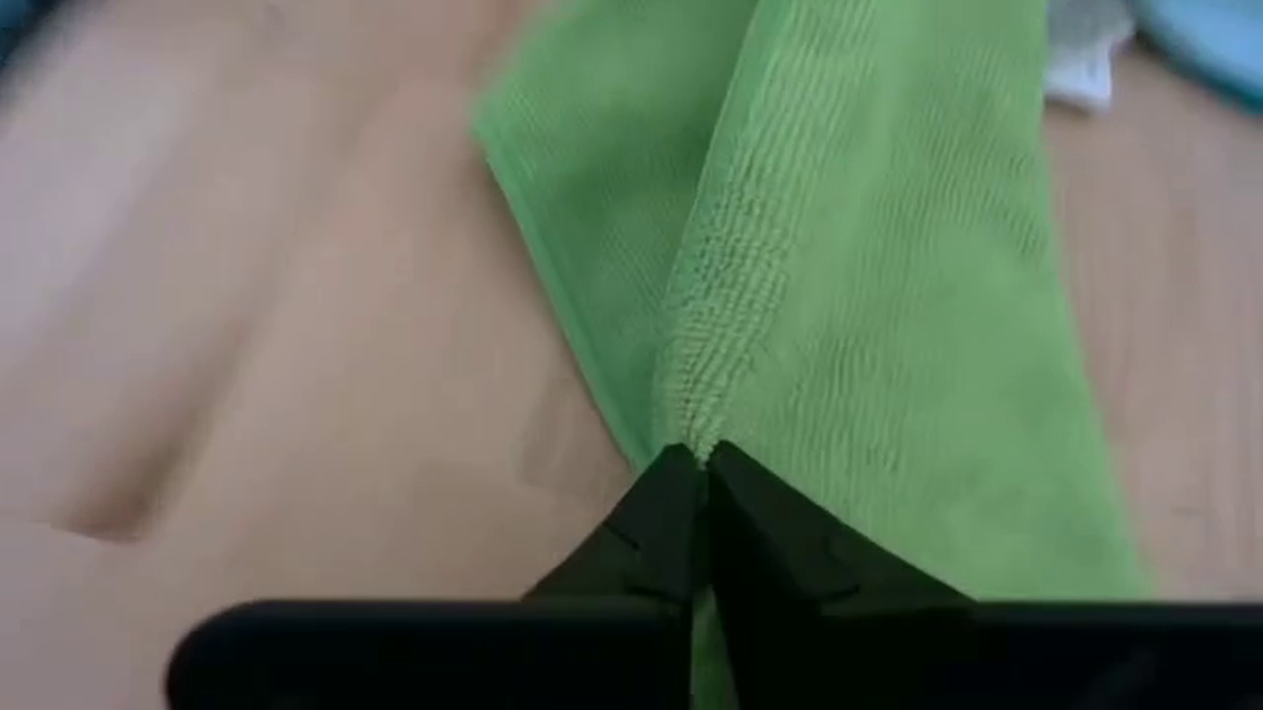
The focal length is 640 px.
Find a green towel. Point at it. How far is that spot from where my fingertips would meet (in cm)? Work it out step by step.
Where the fingertips would meet: pixel (696, 467), depth ≈ 10.9 cm
Green towel: pixel (764, 156), depth ≈ 13.8 cm
Forward = object depth - fingertip depth = 13.8 - 10.9 = 2.9 cm
Right of the fingertips ≈ 1.7 cm
Down from the fingertips ≈ -6.2 cm
Straight-line distance = √(forward² + right² + down²) = √(2.9² + 1.7² + (-6.2)²) = 7.1 cm
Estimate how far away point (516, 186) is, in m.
0.158
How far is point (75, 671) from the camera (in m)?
0.116
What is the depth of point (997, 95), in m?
0.170
